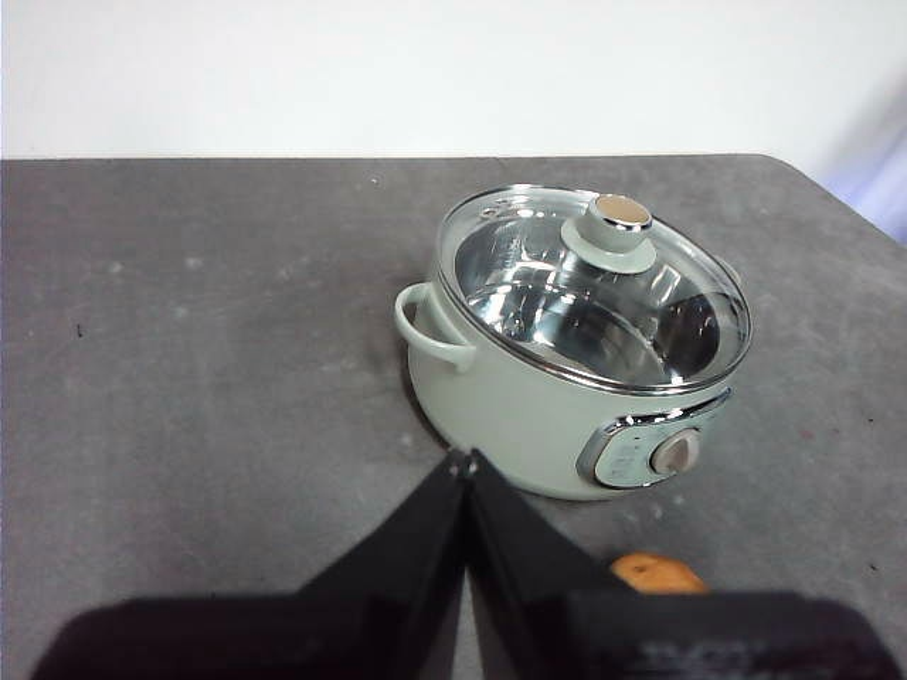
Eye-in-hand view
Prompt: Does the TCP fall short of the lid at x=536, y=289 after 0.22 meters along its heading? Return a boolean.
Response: True

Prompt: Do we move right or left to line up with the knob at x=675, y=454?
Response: Right.

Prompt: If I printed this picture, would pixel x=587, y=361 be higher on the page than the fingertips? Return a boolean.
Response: True.

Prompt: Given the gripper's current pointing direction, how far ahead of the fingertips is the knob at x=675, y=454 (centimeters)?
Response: About 25.9 centimeters.

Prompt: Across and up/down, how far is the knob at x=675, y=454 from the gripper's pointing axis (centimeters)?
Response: Right 14.0 centimeters / down 14.8 centimeters.

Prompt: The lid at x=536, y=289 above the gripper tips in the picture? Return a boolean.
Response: True.

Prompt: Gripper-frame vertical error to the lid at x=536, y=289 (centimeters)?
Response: Down 8.4 centimeters.

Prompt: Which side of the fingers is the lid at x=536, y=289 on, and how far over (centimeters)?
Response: Right 6.4 centimeters.

